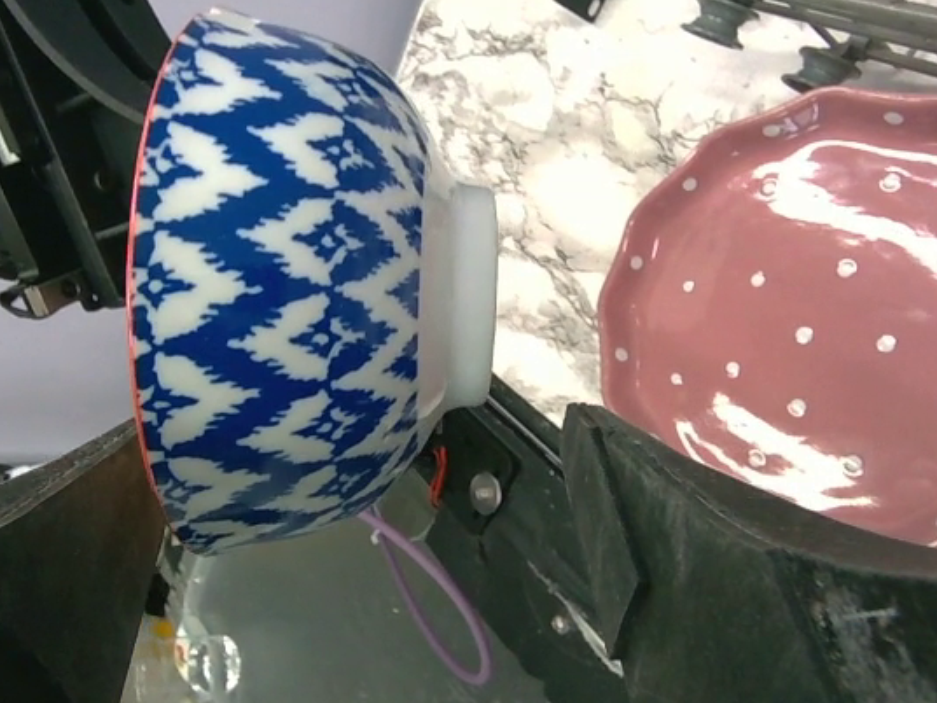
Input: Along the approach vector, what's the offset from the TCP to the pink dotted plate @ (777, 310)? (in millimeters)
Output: The fingertips would draw even with the pink dotted plate @ (777, 310) after a forward move of 123mm.
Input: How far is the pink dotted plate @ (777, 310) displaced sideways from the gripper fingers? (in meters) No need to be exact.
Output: The arm's lateral step to align the jaws with the pink dotted plate @ (777, 310) is 0.18m right.
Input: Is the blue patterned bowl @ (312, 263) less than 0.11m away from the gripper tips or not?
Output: yes
